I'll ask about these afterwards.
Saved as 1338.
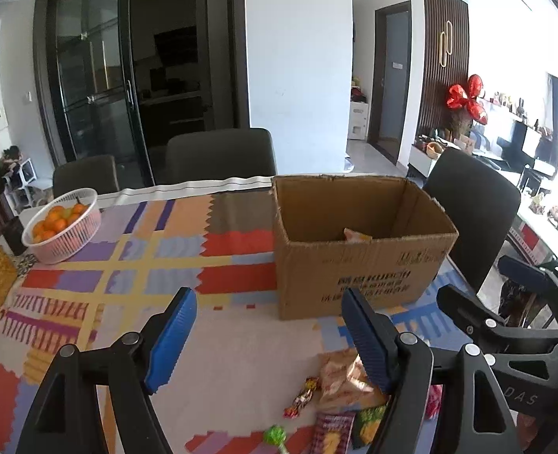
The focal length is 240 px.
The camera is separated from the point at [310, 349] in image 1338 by 11.5 inches.
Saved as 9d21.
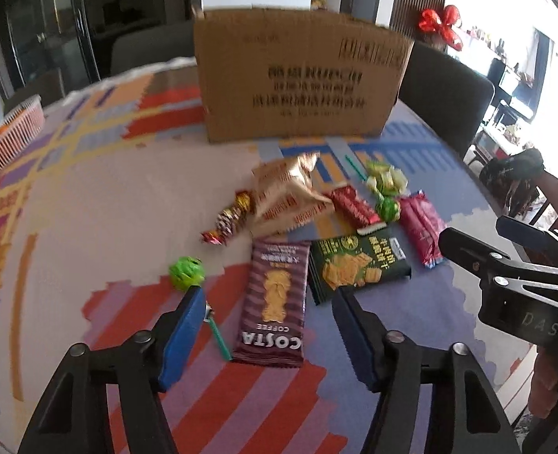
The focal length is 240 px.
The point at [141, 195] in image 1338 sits 24.7 inches from the camera.
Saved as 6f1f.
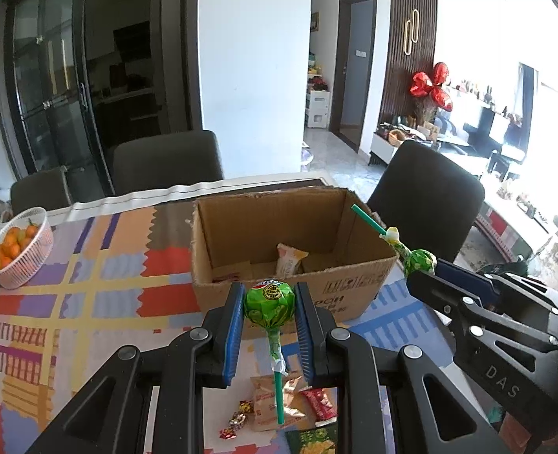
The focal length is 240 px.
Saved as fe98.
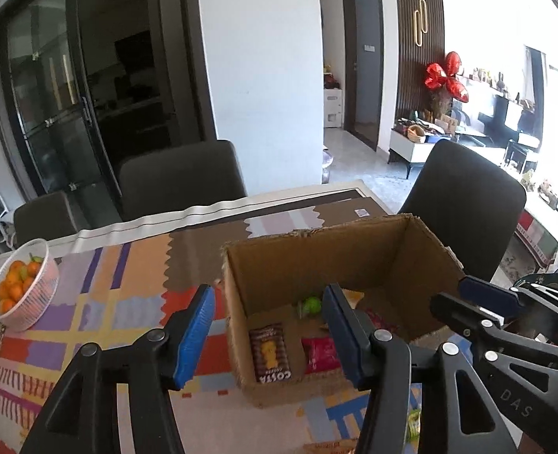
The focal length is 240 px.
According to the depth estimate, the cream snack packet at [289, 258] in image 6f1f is 15.2 inches from the camera.
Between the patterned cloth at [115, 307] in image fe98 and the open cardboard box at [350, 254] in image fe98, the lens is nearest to the open cardboard box.
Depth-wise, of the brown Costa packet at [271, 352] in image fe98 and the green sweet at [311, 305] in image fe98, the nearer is the brown Costa packet.
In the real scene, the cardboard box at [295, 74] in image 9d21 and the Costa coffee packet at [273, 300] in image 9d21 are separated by 8.2 inches, point to point.
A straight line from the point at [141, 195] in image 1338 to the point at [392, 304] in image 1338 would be 27.1 inches long.
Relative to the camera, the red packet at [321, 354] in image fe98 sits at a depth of 10.5 inches.
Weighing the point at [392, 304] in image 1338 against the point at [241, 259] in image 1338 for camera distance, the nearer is the point at [392, 304] in image 1338.
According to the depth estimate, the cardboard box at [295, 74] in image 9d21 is 8.2 inches from the camera.
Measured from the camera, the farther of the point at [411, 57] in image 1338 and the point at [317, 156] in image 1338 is the point at [411, 57] in image 1338.
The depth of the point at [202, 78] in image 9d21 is 7.6 inches.
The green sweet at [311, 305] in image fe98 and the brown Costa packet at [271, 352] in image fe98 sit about 3.5 inches from each other.
